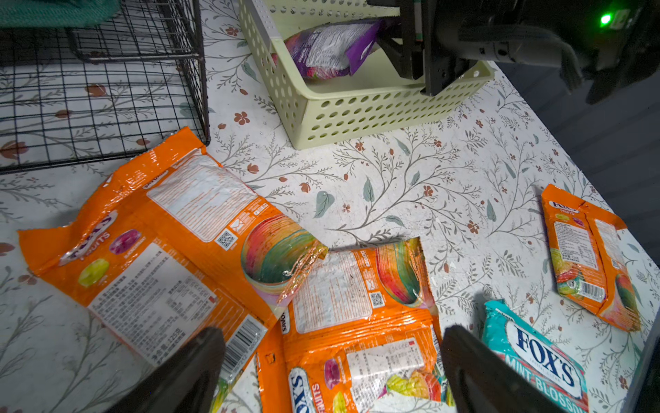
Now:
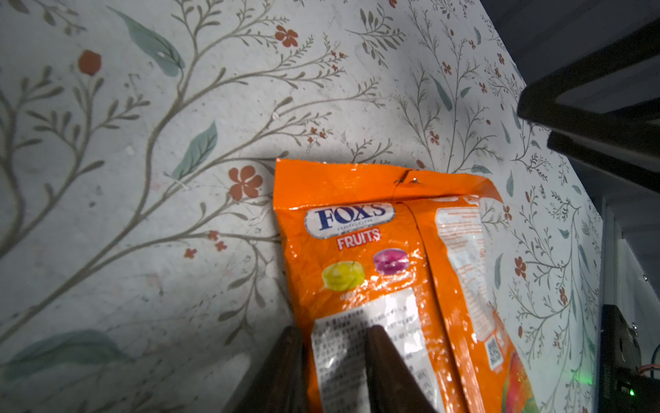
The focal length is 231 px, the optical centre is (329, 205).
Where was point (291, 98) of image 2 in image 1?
[440, 165]
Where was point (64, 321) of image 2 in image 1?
[394, 212]
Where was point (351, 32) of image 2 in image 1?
[461, 140]
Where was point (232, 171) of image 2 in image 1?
[424, 186]
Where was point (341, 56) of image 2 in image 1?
[458, 150]
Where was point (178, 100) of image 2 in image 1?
[410, 163]
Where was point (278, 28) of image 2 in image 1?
[434, 140]
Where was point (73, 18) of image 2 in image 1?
[387, 140]
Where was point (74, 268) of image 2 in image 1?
[394, 201]
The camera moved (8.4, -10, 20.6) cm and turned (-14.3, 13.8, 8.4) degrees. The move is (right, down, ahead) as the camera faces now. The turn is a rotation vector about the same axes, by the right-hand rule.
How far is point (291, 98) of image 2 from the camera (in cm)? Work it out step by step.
In image 1: (440, 165)
Lens distortion: small
Without the rotation = (440, 165) rotated by (14.3, -13.8, -8.4) degrees = (373, 95)
Shift in x = 373 − 291 = 82 px
Pixels from centre = 373 − 329 = 44 px
Depth = (focal length × move right − pixels from centre × move ahead) / shift = (231 × 8.4 − 44 × 20.6) / 82 = (1940.4 − 906.4) / 82 = 1034 / 82 = 12.6 cm
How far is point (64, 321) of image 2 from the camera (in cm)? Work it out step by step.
In image 1: (394, 212)
Lens distortion: small, but non-square pixels can throw off triangulation
Depth by eye ≈ 6.8 cm
